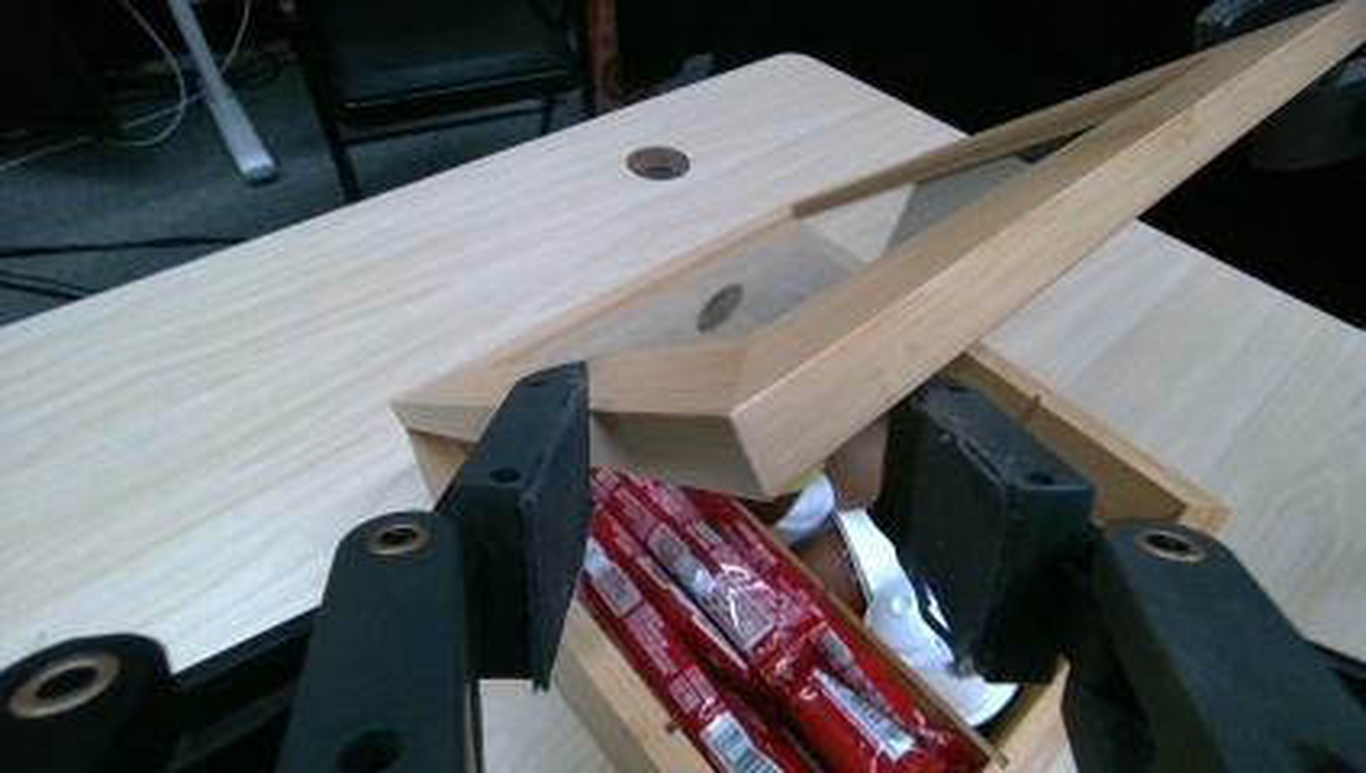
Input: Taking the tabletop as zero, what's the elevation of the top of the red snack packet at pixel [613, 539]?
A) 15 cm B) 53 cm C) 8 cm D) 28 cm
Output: C)
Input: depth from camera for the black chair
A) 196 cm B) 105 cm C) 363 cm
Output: B)
